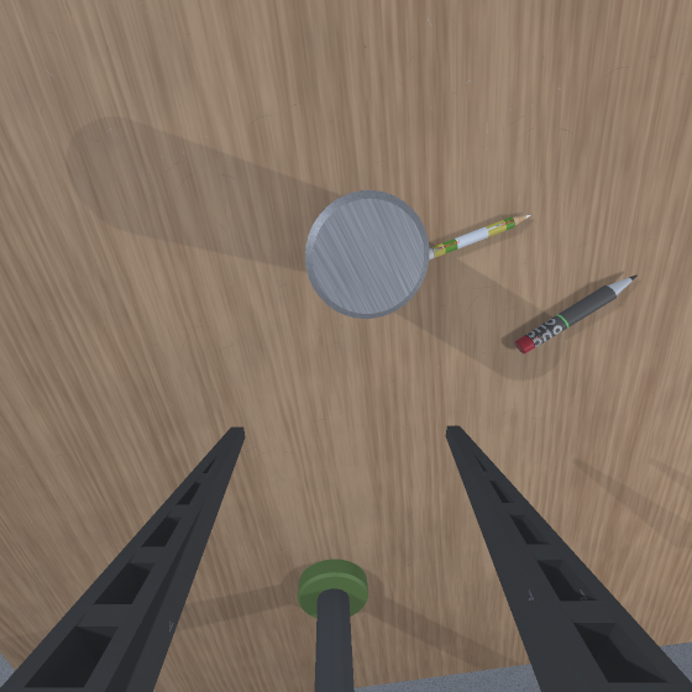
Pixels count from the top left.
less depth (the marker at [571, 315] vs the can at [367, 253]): can
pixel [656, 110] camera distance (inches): 10.3
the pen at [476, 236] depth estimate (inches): 11.0
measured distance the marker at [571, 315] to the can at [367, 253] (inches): 9.4
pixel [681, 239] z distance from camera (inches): 11.8
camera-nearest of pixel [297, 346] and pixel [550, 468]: pixel [297, 346]
